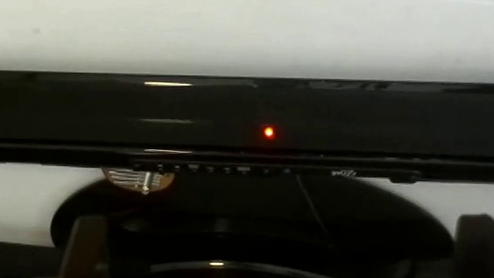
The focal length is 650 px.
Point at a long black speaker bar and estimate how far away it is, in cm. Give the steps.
Location: (53, 110)
Endpoints: (249, 172), (252, 77)
Apparent size = sqrt((252 - 249)^2 + (172 - 77)^2) = 95 px
Actual size ≈ 7.5 cm
Depth = focal length * actual size / apparent size = 650 * 7.5 / 95 = 51.3 cm
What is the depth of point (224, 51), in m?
0.529
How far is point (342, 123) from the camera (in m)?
0.487
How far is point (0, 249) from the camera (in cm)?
63.8
